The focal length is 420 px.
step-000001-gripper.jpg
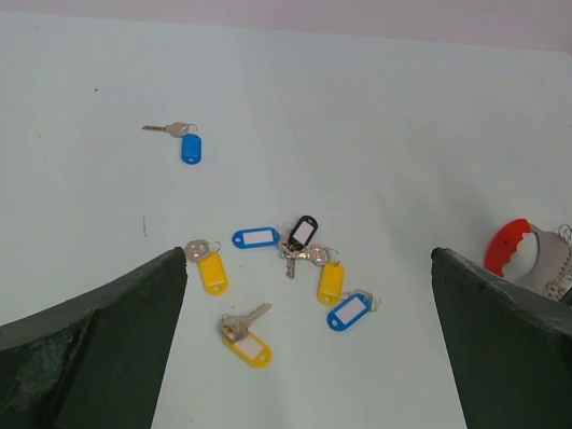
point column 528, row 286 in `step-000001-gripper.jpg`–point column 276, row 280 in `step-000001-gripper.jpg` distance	0.288m
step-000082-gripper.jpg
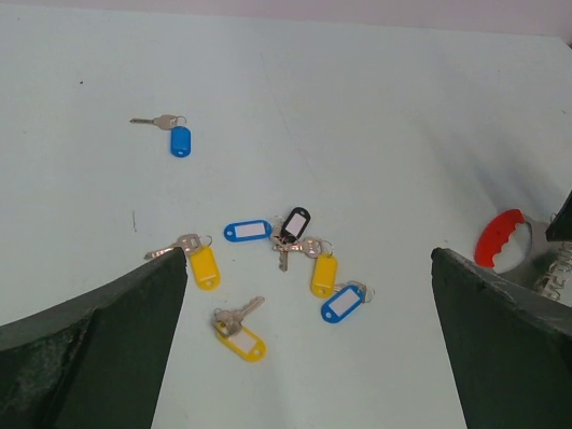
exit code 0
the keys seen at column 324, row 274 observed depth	0.415m
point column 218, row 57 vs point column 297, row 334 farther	point column 218, row 57
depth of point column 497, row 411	0.096m
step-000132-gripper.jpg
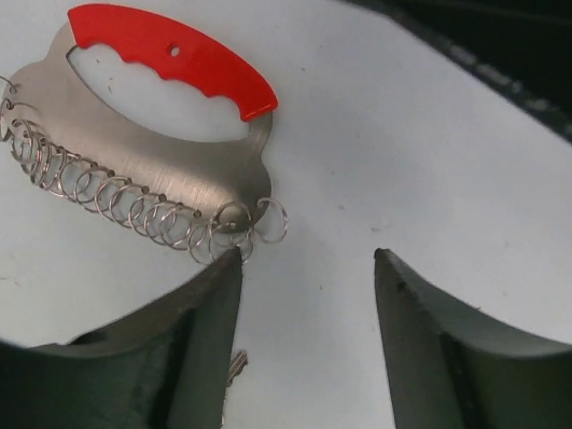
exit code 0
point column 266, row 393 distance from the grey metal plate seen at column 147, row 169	0.130m
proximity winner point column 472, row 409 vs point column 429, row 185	point column 472, row 409
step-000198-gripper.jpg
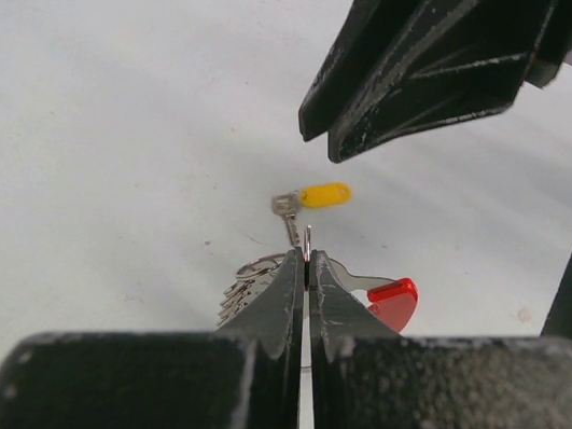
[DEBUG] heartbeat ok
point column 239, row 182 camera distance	0.380m
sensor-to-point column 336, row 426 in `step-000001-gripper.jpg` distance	0.343m
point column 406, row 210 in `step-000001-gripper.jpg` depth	0.498m
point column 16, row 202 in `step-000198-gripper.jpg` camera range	0.352m
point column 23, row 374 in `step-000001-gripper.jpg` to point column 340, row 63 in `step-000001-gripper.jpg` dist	0.665m
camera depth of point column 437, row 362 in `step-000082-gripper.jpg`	0.385m
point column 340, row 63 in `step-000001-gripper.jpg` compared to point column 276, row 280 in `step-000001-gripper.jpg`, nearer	point column 276, row 280 in `step-000001-gripper.jpg`
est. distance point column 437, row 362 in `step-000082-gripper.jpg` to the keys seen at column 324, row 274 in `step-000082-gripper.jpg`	0.134m
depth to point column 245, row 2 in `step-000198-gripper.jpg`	0.575m
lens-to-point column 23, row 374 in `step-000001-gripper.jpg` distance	0.069m
